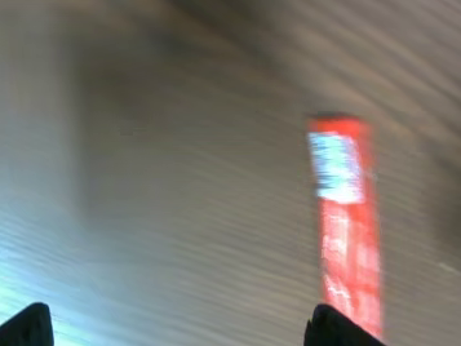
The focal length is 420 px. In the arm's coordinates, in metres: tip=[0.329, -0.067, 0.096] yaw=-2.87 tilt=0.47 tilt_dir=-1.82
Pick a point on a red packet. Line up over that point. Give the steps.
Red packet: pixel (337, 132)
Spot straight below the gripper: (117, 237)
Offset right in the picture ≈ 0.115 m
Offset up in the picture ≈ 0.052 m
Picture right, in the arm's axes = (cos(yaw), sin(yaw)) = (cos(-2.87), sin(-2.87)) = (-0.963, -0.268)
Picture up, in the arm's axes = (-sin(yaw), cos(yaw)) = (0.268, -0.963)
Move = offset right × picture right + offset up × picture up = 0.115 × (-0.963, -0.268) + 0.052 × (0.268, -0.963) = (-0.097, -0.081) m
Target = tip + move = (0.329, -0.067) + (-0.097, -0.081) = (0.232, -0.148) m
Distance to move = √((-0.097)² + (-0.081)²) = 0.126 m
Already lined up (within 0.02 m)? 0.126 ≥ 0.02, so no
